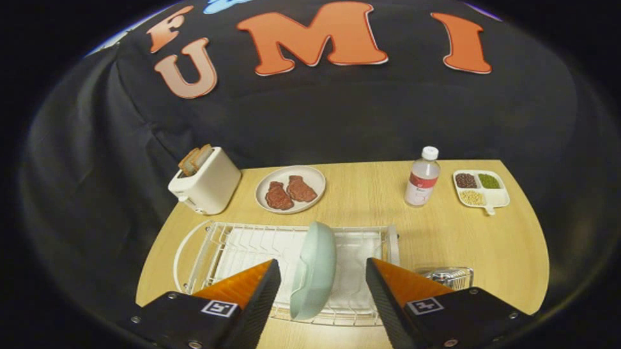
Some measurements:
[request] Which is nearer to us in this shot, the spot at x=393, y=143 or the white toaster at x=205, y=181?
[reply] the white toaster at x=205, y=181
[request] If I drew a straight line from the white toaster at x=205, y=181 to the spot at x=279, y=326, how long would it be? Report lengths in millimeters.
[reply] 439 mm
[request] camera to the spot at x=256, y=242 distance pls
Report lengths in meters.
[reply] 0.463 m
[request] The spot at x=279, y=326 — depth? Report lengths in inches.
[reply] 11.8 in
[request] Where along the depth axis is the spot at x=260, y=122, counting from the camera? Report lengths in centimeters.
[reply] 62.5 cm
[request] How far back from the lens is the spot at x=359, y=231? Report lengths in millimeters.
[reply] 423 mm
